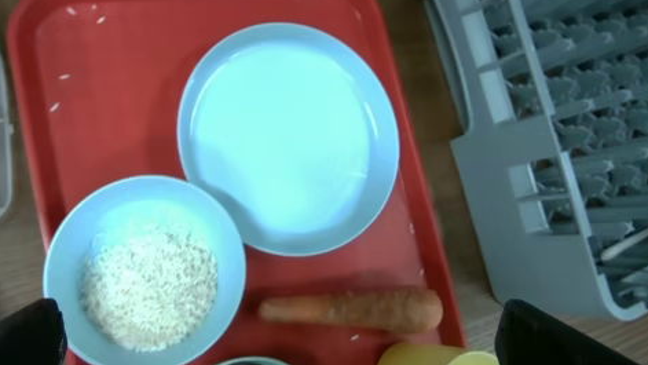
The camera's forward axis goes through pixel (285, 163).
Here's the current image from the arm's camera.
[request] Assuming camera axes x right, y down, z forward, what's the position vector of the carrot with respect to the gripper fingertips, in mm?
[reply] (93, 77, 245)
